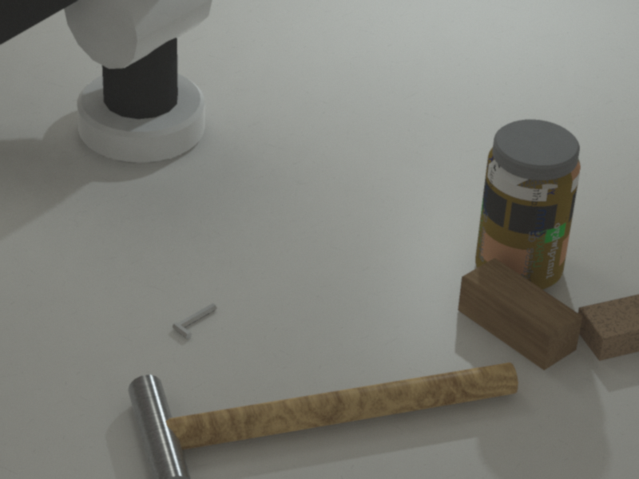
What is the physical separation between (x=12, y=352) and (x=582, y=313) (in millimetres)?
461

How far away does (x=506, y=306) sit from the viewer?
1.361 metres

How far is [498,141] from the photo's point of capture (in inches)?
54.20

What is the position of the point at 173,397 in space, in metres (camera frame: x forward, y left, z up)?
(1.316, 0.113, -0.123)

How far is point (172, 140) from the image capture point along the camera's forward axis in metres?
1.552

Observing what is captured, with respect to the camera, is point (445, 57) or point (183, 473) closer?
point (183, 473)

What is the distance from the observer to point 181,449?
1.244 meters

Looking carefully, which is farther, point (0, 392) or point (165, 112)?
point (165, 112)

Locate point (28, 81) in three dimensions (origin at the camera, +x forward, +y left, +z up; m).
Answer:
(1.663, 0.286, 0.156)

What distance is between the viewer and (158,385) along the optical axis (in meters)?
1.290

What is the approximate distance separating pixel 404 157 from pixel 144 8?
288 millimetres

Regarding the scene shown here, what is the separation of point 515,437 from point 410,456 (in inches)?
3.36

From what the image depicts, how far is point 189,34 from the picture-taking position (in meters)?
1.745

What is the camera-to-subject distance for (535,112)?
1.655 m

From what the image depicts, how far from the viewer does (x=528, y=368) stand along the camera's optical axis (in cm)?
135.9

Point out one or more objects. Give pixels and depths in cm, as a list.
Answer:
- hammer (298, 411): 127.6 cm
- jar (529, 199): 136.8 cm

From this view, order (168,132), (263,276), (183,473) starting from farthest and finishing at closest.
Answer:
1. (168,132)
2. (263,276)
3. (183,473)

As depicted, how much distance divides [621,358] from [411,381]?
188 mm
